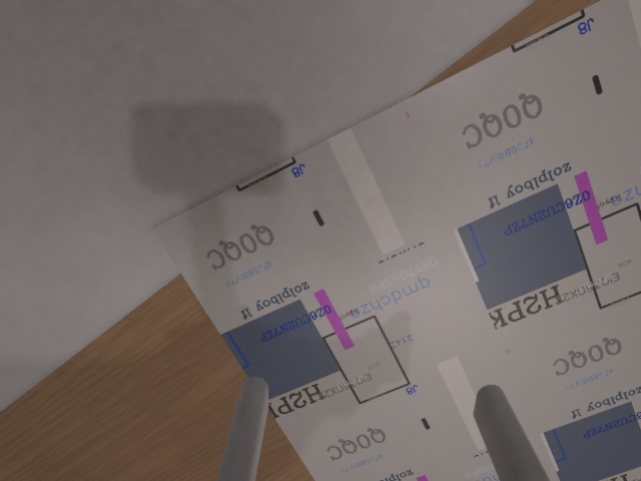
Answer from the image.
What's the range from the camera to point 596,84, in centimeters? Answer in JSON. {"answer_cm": 16.4}
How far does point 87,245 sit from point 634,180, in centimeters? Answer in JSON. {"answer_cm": 22.8}
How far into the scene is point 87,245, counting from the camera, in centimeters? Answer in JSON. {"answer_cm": 19.0}
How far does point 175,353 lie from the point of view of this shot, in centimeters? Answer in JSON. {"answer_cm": 20.6}
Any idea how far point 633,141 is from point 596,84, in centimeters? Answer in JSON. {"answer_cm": 2.8}
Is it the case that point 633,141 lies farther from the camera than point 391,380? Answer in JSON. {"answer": false}
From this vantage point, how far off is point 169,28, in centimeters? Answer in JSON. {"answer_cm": 16.2}
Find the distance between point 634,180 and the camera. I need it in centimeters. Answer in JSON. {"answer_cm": 17.5}
